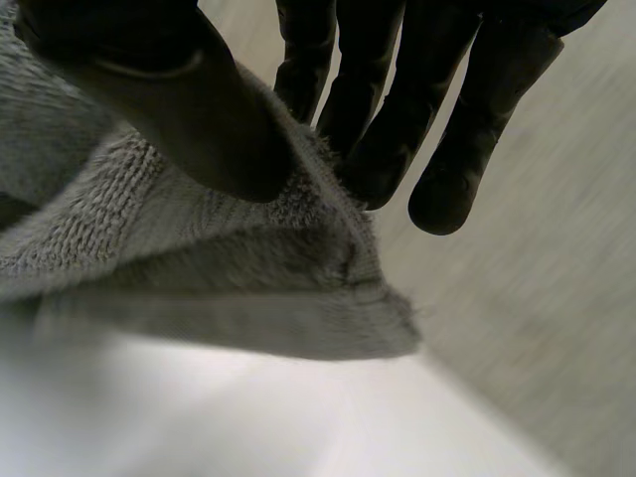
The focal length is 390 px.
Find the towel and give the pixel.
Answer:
[198, 257]

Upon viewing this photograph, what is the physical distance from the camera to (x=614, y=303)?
22.91 inches

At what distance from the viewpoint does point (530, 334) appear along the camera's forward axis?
63.1 cm

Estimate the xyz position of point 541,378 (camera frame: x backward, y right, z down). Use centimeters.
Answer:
(-62.7, 36.6, 23.1)

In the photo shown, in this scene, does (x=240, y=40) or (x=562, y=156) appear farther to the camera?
(x=240, y=40)

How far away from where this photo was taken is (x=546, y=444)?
617mm

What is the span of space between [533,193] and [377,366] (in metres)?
0.367

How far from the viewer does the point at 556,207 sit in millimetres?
606

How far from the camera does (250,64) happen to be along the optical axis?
2.704 ft

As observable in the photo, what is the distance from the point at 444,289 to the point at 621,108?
375 mm

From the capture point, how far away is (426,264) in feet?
2.276

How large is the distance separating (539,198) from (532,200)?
0.010m

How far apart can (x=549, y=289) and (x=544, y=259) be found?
48 millimetres

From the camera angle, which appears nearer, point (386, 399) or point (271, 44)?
point (386, 399)

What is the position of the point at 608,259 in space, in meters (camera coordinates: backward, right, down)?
(-0.582, 0.442, 0.037)

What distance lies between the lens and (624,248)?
57.3 centimetres

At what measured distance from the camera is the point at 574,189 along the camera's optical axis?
0.595m
